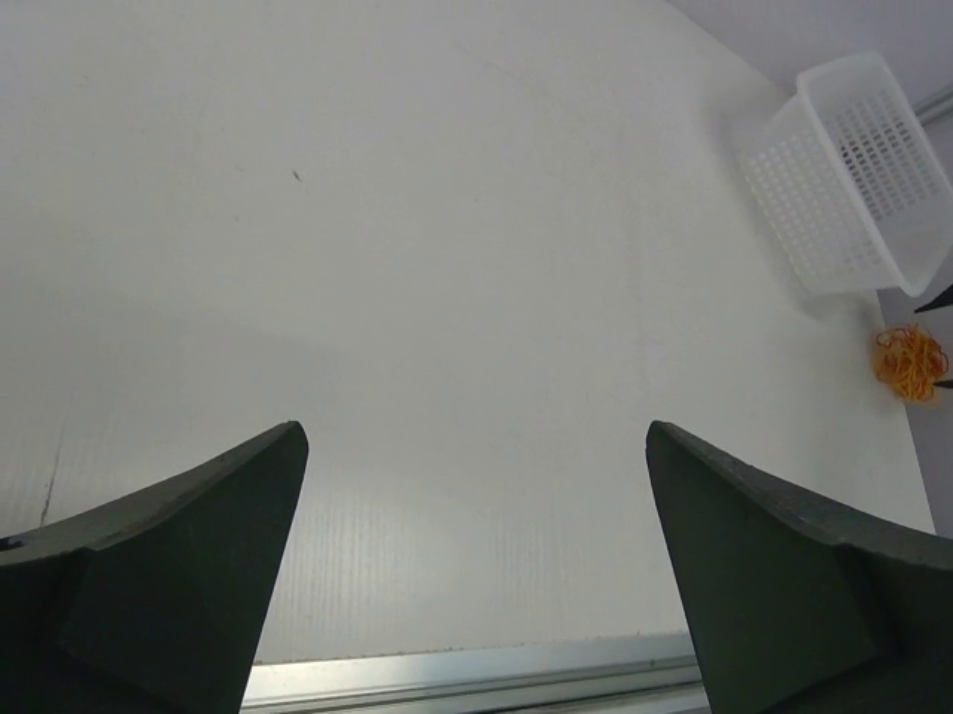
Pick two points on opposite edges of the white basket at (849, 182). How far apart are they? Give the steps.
True span ~ 24.2 cm
Edges: (796, 81), (906, 292)
Span in the image = sqrt((906 - 796)**2 + (292 - 81)**2) = 238 px
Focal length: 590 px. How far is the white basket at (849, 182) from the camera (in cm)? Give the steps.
Distance = focal length * true span / span in the image = 590 * 24.2 / 238 = 60.0 cm
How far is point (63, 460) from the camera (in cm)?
24.6
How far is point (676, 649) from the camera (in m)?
0.417
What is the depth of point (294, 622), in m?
0.279
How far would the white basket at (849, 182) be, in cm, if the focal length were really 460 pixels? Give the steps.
Distance = focal length * true span / span in the image = 460 * 24.2 / 238 = 46.8 cm
